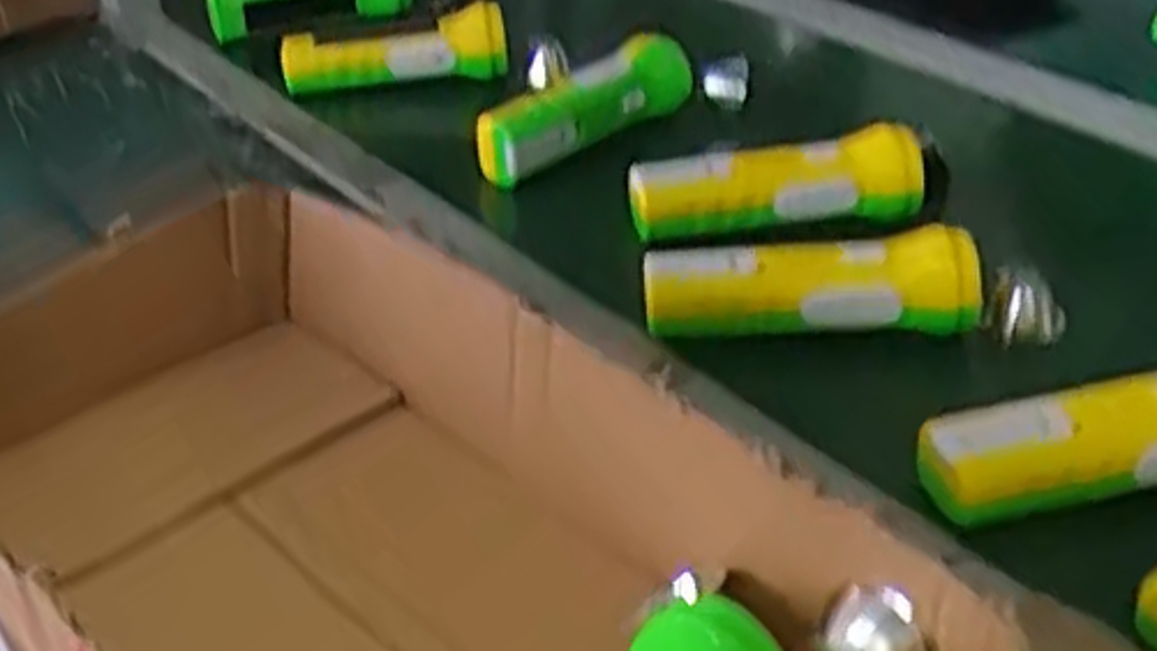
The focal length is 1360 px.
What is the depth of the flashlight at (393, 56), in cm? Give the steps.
Edge pixels: (281, 75), (507, 34)
Actual size ≈ 17.3 cm
Size in the image = √((507 − 281)² + (75 − 34)²) = 230 px
Depth = focal length × actual size ÷ size in the image = 1360 × 17.3 ÷ 230 = 102.3 cm
